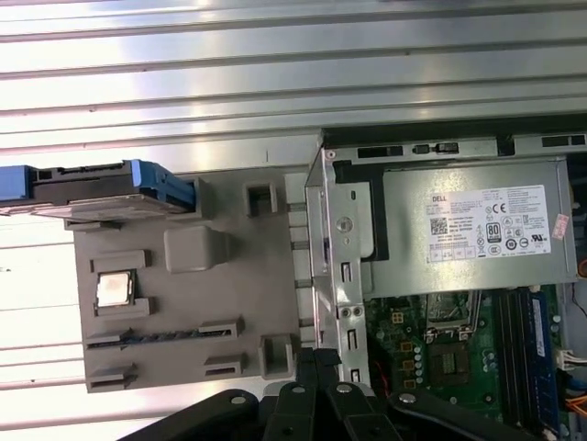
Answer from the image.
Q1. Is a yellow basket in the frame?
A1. no

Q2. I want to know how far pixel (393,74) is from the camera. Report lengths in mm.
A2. approximately 387 mm

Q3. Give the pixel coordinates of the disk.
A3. (101,187)

